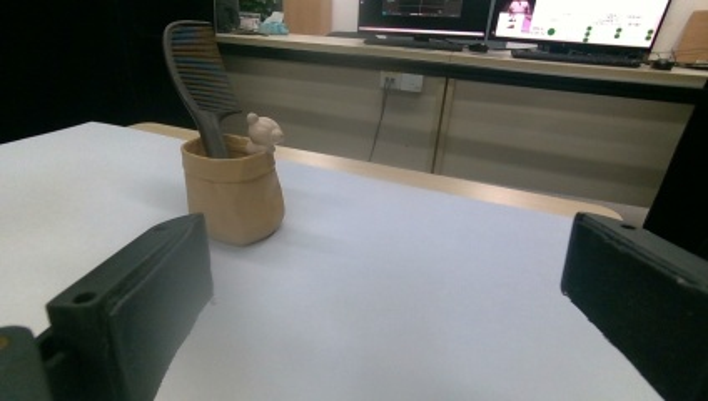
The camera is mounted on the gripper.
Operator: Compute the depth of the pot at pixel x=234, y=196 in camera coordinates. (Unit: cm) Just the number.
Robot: 29.2
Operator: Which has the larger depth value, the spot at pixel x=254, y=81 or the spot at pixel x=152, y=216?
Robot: spot at pixel x=254, y=81
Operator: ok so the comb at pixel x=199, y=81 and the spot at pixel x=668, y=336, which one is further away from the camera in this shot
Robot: comb at pixel x=199, y=81
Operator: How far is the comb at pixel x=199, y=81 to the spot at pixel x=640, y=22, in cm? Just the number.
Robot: 171.3
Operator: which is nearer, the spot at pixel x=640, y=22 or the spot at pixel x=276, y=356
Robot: spot at pixel x=276, y=356
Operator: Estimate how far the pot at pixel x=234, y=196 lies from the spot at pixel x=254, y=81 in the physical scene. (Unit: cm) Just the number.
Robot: 155.1
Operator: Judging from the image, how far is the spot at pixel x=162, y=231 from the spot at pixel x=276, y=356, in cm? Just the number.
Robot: 16.0
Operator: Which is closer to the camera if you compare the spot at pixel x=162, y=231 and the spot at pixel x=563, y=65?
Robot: spot at pixel x=162, y=231
